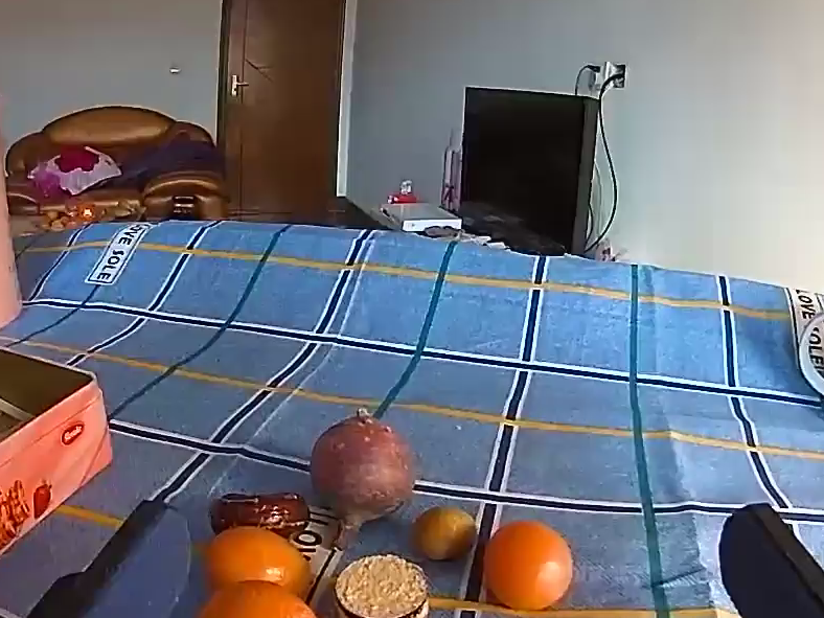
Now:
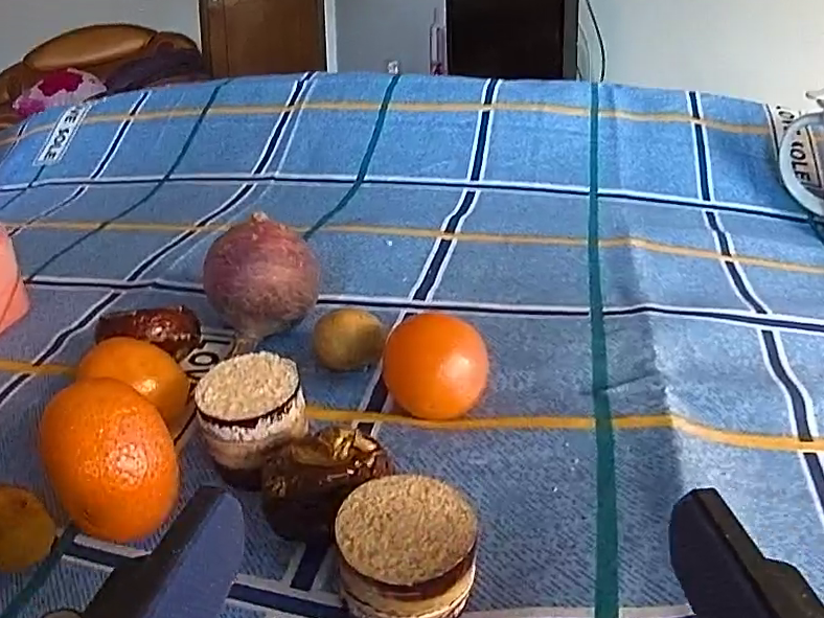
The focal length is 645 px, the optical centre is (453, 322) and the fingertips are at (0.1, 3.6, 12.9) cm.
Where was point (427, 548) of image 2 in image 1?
out of view
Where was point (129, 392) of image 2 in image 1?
[292, 599]
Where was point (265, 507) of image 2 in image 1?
out of view
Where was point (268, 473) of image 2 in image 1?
out of view
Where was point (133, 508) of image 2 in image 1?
out of view
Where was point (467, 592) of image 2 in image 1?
out of view
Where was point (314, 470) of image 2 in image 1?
out of view
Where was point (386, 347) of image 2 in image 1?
[481, 546]
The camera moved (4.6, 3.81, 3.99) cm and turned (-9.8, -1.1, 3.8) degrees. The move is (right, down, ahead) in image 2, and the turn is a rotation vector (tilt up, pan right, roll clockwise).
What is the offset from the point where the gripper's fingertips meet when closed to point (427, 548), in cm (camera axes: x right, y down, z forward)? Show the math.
Match in image 1: out of view, so can't triangulate
Depth by eye ≈ 13.4 cm
Right of the camera ≈ -0.6 cm
Down from the camera ≈ 4.9 cm
From the fingertips = (right, down, depth) − fingertips = (-0.6, 4.9, 13.4) − (0.1, 3.6, 12.9) = (-0.7, 1.3, 0.5) cm
Between the fingers? maybe
